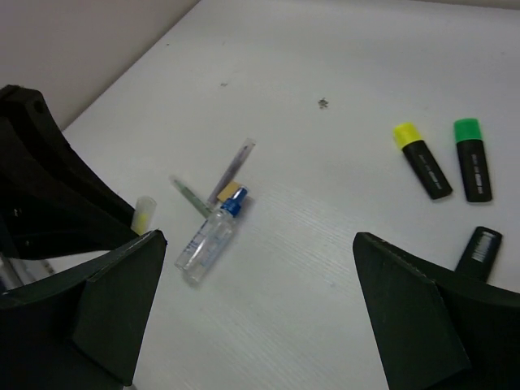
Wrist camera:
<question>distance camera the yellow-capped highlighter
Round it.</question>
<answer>I'd say 38 cm.</answer>
